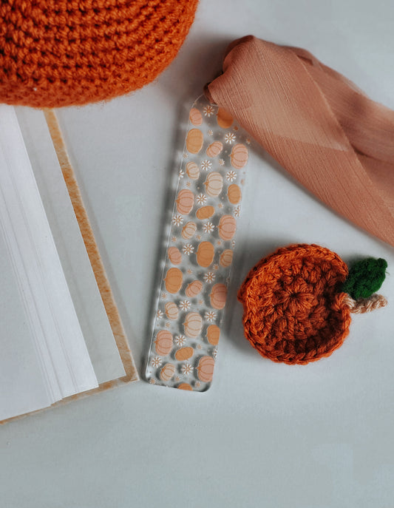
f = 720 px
I'm trying to figure out if the crocheted pumpkin located at (306, 302) or pixel (65, 55) is closer to the camera. Which?
Pixel (65, 55).
Can you tell how far pixel (12, 367) is from the camera? Give it in cm.
Roughly 35.5 cm.
Distance of the tan crochet stem from the lens? Give it in cm.
Roughly 36.2 cm.
Are the camera and the green crochet leaf separated by more than 70 cm? Yes or no?
No.
Looking at this photo, what's the depth of pixel (283, 63)? Give it in cm.
Roughly 35.9 cm.
is the camera less than 70 cm away from pixel (392, 268)
Yes or no?
Yes.
Say how far the green crochet leaf located at (365, 277) is from the crocheted pumpkin located at (306, 302). Give it in cm.
Roughly 3.2 cm.
